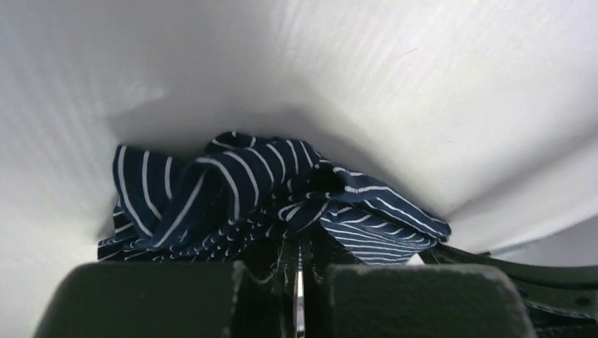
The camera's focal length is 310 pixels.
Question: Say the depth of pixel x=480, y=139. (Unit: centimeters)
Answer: Around 15.2 cm.

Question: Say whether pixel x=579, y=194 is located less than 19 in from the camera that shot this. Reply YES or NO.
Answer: YES.

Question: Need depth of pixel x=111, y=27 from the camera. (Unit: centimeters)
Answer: Around 6.2 cm.

